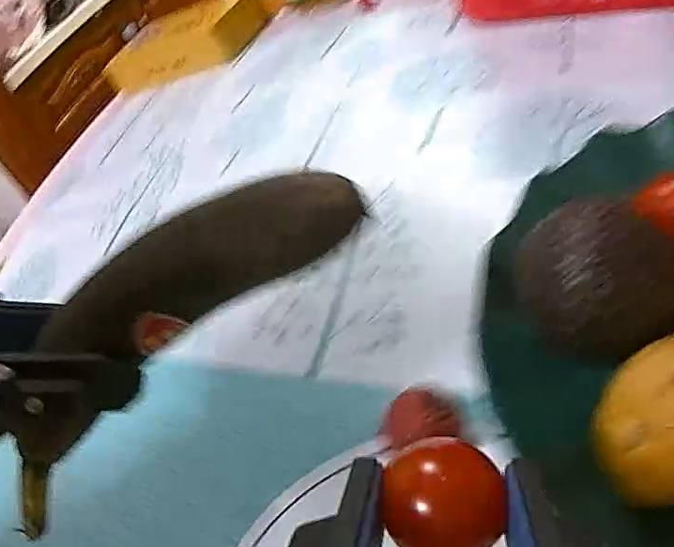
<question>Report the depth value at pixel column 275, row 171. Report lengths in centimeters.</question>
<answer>39.5 cm</answer>
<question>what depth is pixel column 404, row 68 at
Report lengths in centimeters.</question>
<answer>42.7 cm</answer>
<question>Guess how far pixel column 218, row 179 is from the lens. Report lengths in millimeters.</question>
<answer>421 mm</answer>
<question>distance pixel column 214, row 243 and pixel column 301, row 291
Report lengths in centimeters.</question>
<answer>15.6 cm</answer>
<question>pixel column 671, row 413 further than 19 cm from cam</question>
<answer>no</answer>
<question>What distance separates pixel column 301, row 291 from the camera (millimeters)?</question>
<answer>308 mm</answer>
